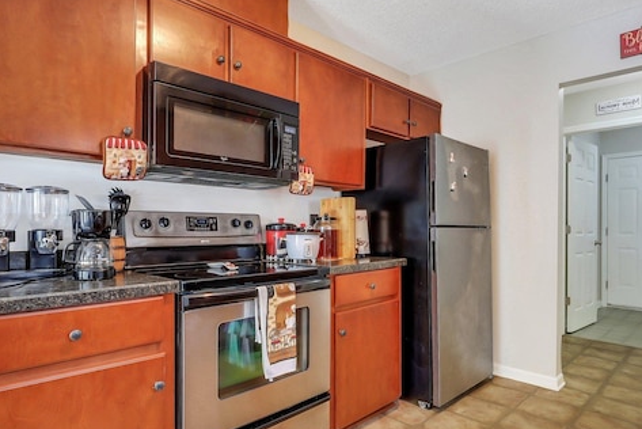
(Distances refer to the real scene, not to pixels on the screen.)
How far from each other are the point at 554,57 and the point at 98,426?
3308 millimetres

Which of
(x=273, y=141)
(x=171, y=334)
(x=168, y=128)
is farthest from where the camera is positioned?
(x=273, y=141)

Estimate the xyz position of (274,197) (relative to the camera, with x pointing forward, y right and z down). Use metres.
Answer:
(2.58, -0.29, -0.10)

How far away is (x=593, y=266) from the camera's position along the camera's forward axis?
4517 mm

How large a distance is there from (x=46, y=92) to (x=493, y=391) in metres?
2.99

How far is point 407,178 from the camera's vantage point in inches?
101

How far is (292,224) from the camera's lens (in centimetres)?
249

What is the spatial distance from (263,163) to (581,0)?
2.17 meters

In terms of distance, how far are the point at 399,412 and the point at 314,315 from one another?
40.5 inches

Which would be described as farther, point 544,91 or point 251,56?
point 544,91

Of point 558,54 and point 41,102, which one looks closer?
point 41,102

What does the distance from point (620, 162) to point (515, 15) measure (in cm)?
366

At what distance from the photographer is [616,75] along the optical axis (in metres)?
2.55

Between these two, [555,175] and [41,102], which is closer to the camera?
[41,102]

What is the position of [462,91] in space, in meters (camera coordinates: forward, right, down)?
(3.25, 1.17, -1.01)

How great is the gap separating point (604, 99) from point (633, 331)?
96.8 inches

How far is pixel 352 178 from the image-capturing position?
8.62 ft

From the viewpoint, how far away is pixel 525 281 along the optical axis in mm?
2827

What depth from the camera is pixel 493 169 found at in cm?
304

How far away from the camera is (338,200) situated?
8.17 feet

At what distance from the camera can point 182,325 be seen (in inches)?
57.6

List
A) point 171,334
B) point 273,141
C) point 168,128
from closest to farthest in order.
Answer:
point 171,334 < point 168,128 < point 273,141

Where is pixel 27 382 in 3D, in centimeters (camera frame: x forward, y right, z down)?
(117, -84, 49)
